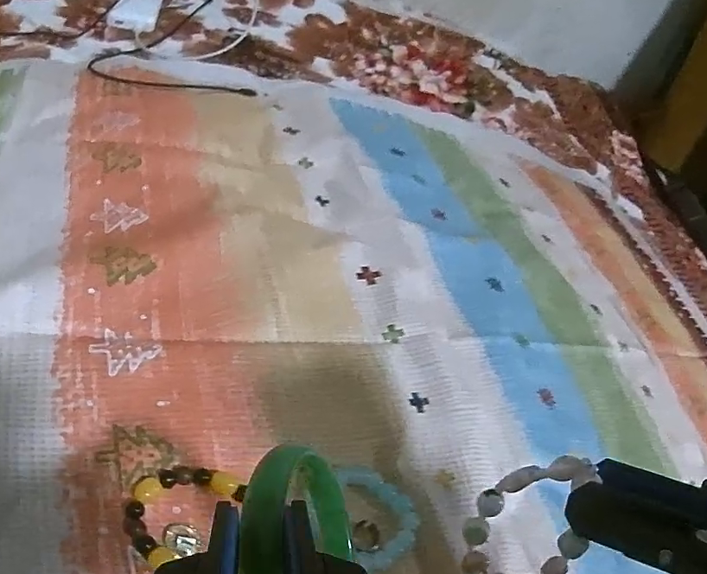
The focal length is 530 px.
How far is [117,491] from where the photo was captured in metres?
0.23

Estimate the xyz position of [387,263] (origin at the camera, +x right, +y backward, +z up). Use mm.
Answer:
(29, -455, 21)

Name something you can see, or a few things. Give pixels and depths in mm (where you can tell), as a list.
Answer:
- yellow-and-dark bead bracelet [163, 512]
- white charger [133, 12]: 660 mm
- pale bead bracelet [526, 529]
- floral bedspread [336, 10]: 863 mm
- light blue bead bracelet [388, 512]
- green bangle [293, 503]

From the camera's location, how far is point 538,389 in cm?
43.0

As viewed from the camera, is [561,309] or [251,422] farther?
[561,309]

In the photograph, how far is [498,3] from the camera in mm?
1038

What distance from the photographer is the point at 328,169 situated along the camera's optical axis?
1.783 feet

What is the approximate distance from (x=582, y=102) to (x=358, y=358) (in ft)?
3.40

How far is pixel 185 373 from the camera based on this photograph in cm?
29.9

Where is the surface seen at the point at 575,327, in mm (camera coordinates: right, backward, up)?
(239, -537, -33)

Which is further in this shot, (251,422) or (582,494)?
(251,422)

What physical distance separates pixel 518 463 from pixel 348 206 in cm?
27.8

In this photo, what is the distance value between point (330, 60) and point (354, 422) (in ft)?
2.07

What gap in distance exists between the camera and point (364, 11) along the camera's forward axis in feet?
2.99

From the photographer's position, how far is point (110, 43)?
0.59 metres

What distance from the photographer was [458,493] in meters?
0.32

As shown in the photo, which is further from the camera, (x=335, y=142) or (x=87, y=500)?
(x=335, y=142)

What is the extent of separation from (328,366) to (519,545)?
177 millimetres
